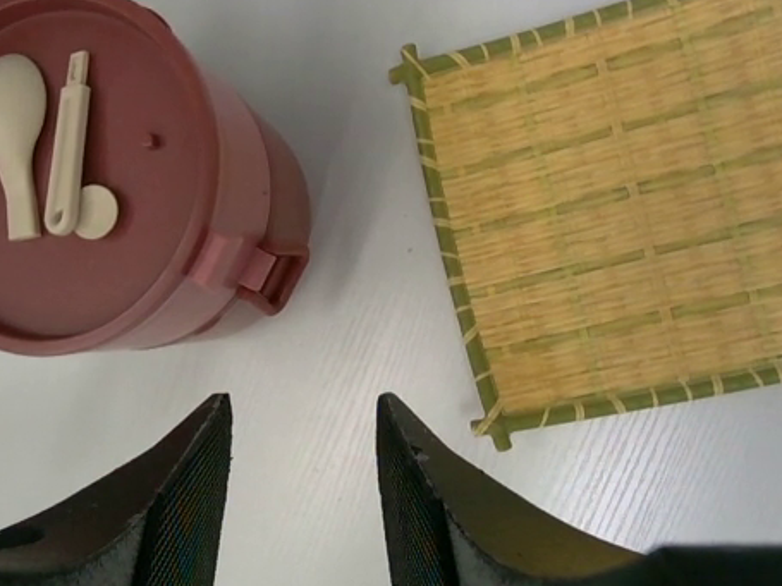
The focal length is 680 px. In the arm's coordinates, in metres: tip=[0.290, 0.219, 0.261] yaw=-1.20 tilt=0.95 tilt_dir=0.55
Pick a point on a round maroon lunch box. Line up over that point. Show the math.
Round maroon lunch box: pixel (207, 243)
Going straight down, the gripper lands at: (407, 369)
Offset right in the image ≈ -0.059 m
Offset up in the image ≈ 0.051 m
Image right, in the arm's axes = (cos(yaw), sin(yaw)) = (cos(-1.20), sin(-1.20)) = (0.362, -0.932)
Image up, in the arm's axes = (-sin(yaw), cos(yaw)) = (0.932, 0.362)
Move = offset right · image right + offset up · image up = -0.059 · (0.362, -0.932) + 0.051 · (0.932, 0.362) = (0.026, 0.073) m
New position = tip + move = (0.290, 0.219) + (0.026, 0.073) = (0.316, 0.292) m
Distance to move = √(0.026² + 0.073²) = 0.077 m
Already lined up (within 0.02 m)? 0.077 ≥ 0.02, so no
